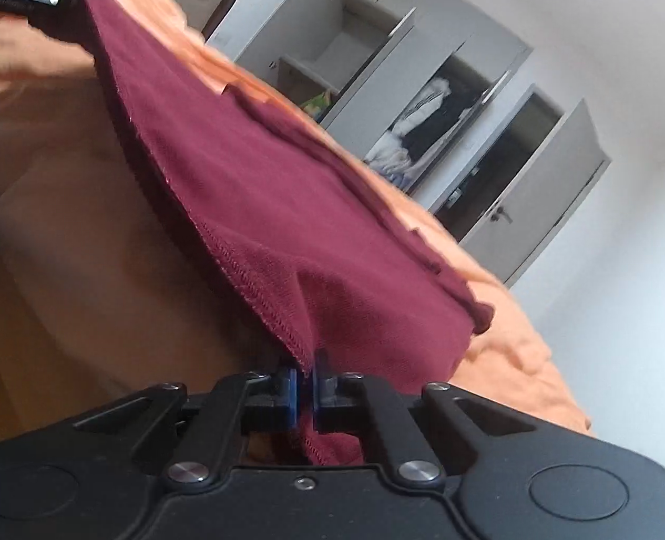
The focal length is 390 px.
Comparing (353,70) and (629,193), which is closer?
(629,193)

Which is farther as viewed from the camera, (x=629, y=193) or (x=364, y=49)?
(x=364, y=49)

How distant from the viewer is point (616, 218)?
2.545 meters

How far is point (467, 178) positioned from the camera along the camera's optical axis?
3078 millimetres

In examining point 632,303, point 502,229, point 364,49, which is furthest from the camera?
point 364,49

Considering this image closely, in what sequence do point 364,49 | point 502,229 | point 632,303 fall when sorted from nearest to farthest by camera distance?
point 632,303, point 502,229, point 364,49

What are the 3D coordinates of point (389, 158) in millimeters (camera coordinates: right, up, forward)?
(460, 887, 3039)

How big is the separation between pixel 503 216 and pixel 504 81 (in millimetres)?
1177

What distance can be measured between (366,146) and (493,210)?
1.197 metres

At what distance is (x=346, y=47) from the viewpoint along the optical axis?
11.557 ft

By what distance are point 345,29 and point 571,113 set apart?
2.467 m

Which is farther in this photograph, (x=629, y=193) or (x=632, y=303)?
(x=629, y=193)

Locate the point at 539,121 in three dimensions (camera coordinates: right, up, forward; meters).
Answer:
(1.773, 1.238, 2.825)

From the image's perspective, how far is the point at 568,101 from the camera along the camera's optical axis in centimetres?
251.9

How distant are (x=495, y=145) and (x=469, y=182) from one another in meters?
0.393

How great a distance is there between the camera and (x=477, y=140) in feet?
9.180

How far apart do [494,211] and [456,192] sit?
0.854 metres

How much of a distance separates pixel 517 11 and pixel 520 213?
1.757 metres

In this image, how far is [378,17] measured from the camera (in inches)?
118.17

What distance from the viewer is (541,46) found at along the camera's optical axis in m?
2.481

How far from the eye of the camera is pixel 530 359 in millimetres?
463

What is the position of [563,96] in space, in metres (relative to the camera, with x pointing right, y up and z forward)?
(1.877, 1.362, 2.522)

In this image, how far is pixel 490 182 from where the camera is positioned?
3062mm
